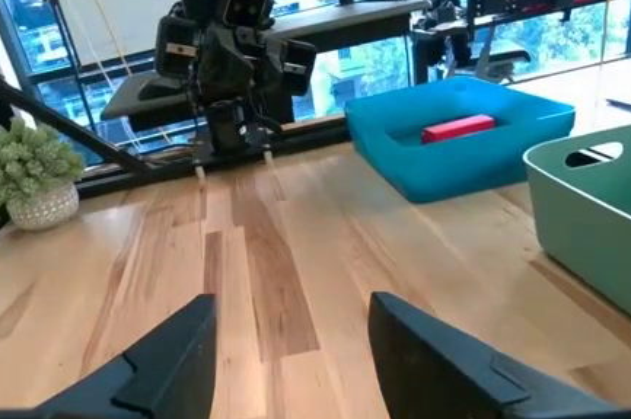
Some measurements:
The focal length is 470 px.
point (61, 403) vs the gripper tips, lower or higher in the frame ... lower
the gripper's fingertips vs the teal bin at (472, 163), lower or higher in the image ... lower
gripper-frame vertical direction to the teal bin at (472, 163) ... down
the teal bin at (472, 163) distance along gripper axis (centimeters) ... 38.1
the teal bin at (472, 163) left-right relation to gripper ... right
